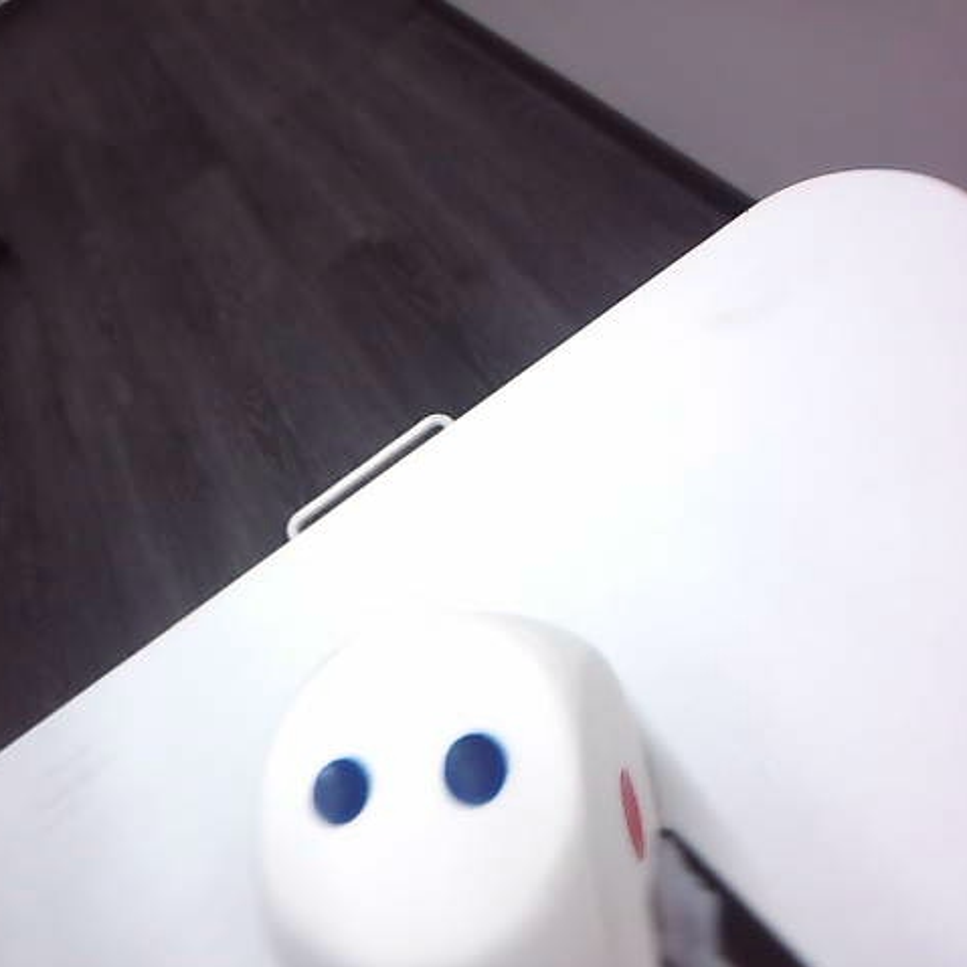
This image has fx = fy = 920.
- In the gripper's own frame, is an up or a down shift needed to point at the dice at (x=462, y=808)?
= down
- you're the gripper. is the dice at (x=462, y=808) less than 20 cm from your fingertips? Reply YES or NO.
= YES
